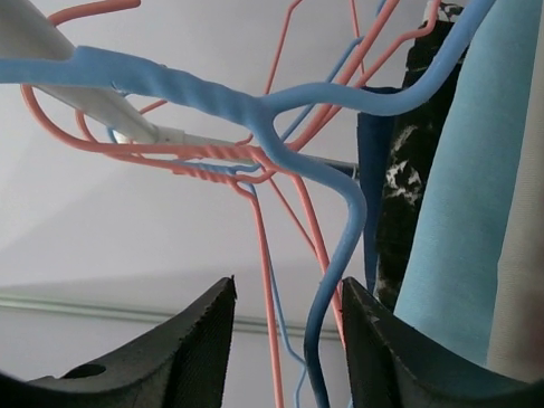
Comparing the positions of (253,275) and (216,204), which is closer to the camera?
(216,204)

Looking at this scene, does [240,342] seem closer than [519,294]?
No

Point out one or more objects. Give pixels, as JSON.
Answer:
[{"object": "light-blue hanger", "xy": [308, 97]}]

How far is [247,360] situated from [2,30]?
3.252 ft

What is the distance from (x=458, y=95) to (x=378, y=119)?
0.452 ft

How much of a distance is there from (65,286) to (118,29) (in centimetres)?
63.9

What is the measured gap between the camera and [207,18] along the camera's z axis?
50.0 centimetres

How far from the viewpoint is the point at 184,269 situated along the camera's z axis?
0.902 meters

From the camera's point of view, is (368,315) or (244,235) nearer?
(368,315)

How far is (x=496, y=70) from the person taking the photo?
0.258 m

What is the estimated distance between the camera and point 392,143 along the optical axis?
1.112 ft

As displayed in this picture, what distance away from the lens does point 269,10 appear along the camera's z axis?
49.2cm

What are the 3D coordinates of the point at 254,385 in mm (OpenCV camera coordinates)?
(-41, 416, 990)

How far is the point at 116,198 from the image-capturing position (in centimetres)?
73.1

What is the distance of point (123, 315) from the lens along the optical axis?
3.314ft

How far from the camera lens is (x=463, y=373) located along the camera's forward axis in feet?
0.230

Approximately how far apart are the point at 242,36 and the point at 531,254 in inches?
16.44

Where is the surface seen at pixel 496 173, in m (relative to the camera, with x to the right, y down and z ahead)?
(0.130, -0.018, 0.247)
